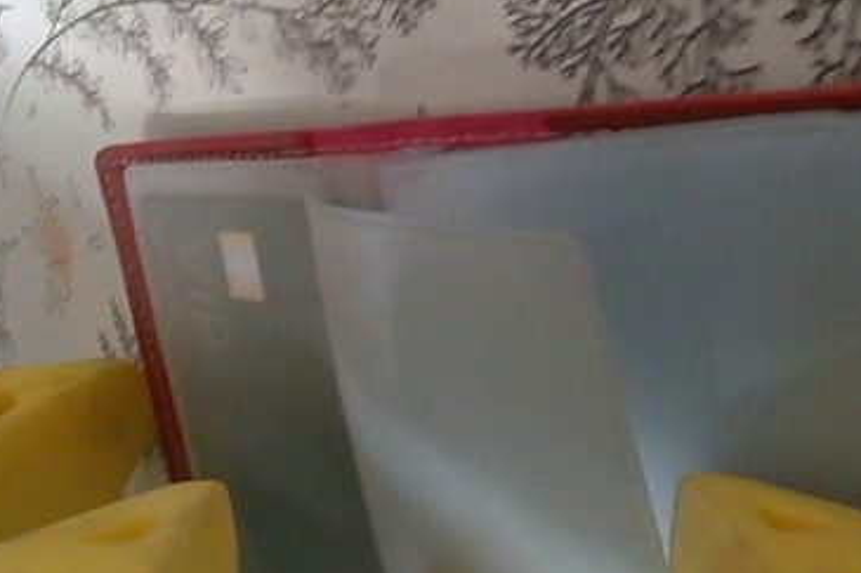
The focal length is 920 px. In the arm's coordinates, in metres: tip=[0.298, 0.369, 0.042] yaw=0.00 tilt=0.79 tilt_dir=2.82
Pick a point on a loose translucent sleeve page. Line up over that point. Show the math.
Loose translucent sleeve page: pixel (484, 453)
Where the gripper would land: (544, 464)
Error right in the picture ≈ -0.008 m
Error up in the picture ≈ -0.001 m
Picture right, in the arm's axes = (cos(yaw), sin(yaw)) = (cos(0.00), sin(0.00)) = (1.000, 0.000)
Picture up, in the arm's axes = (-sin(yaw), cos(yaw)) = (0.000, 1.000)
Move = error right × picture right + error up × picture up = -0.008 × (1.000, 0.000) + (-0.001) × (0.000, 1.000) = (-0.008, -0.001) m
New position = tip + move = (0.298, 0.369) + (-0.008, -0.001) = (0.290, 0.368) m
Distance to move = √((-0.008)² + (-0.001)²) = 0.008 m
Lined up before the move (within 0.02 m)? 0.008 < 0.02, so yes
